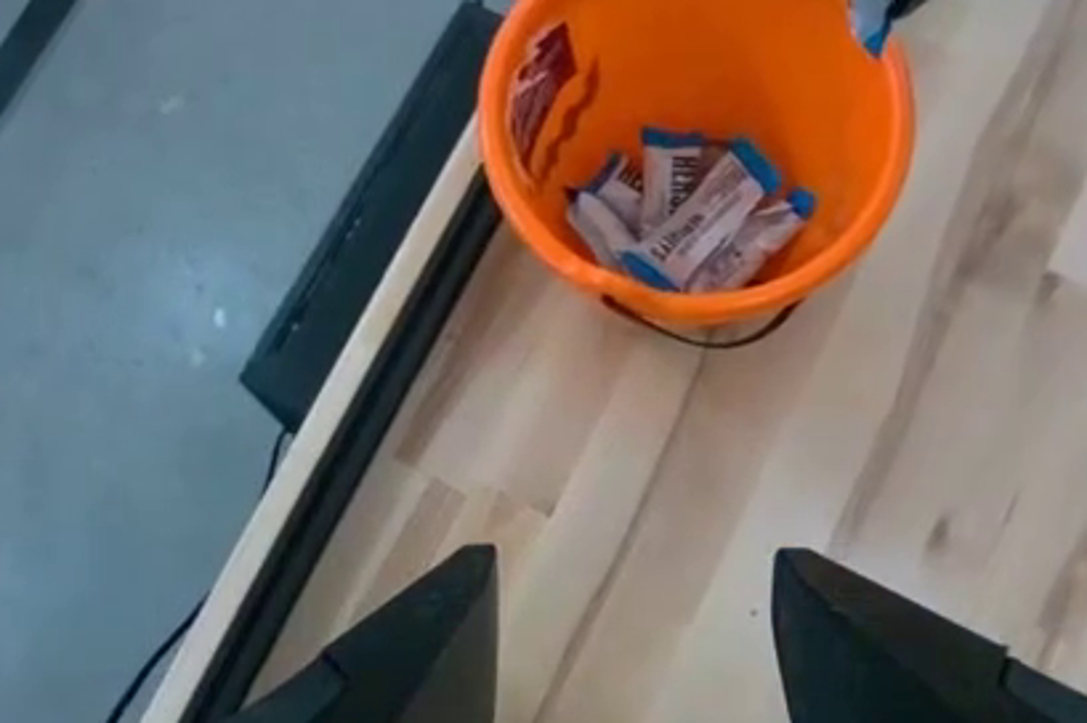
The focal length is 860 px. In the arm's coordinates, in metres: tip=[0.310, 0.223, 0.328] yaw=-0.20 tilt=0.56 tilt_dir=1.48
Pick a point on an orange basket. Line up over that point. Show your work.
Orange basket: at (697, 30)
Going straight down, the gripper lands at: (629, 609)
Gap right in the image ≈ 0.036 m
Gap up in the image ≈ 0.256 m
Image right, in the arm's axes = (cos(yaw), sin(yaw)) = (cos(-0.20), sin(-0.20)) = (0.980, -0.199)
Image up, in the arm's axes = (-sin(yaw), cos(yaw)) = (0.199, 0.980)
Move = gap right × image right + gap up × image up = 0.036 × (0.980, -0.199) + 0.256 × (0.199, 0.980) = (0.086, 0.244) m
New position = tip + move = (0.310, 0.223) + (0.086, 0.244) = (0.396, 0.467) m
Length of the move = √(0.086² + 0.244²) = 0.259 m
Lined up before the move (within 0.02 m)? 0.259 ≥ 0.02, so no
